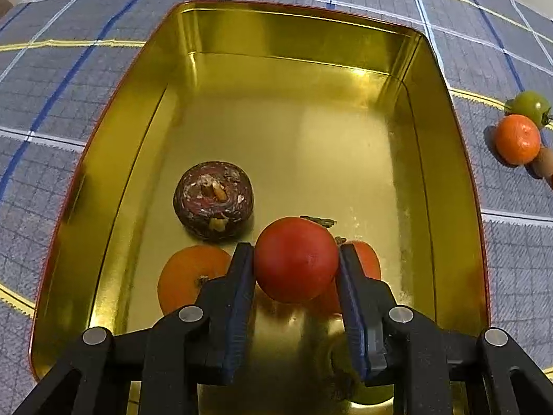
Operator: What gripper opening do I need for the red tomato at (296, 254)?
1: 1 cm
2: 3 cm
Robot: 2
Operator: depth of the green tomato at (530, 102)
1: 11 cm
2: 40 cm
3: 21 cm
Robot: 3
